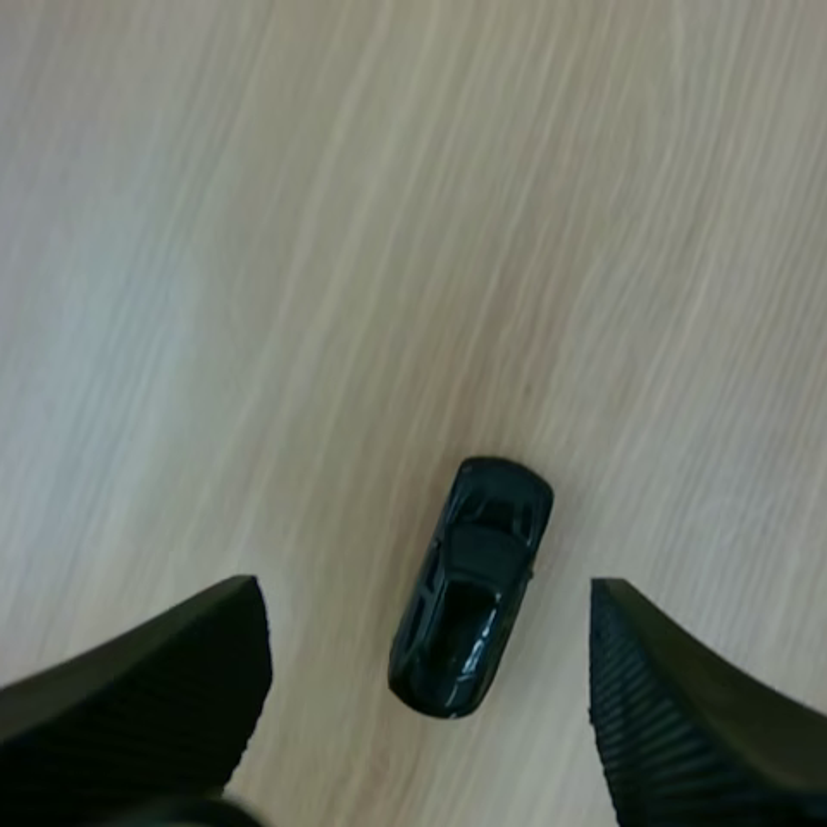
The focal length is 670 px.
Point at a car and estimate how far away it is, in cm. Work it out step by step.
Position in the image: (469, 584)
Edge pixels: (423, 714), (516, 464)
Span in the image = √((516 - 423)² + (714 - 464)²) = 267 px
True span ≈ 6.9 cm
Distance = focal length · true span / span in the image = 670 · 6.9 / 267 = 17.3 cm
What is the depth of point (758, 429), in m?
0.20
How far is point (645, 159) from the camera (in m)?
0.19
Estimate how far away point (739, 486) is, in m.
0.20
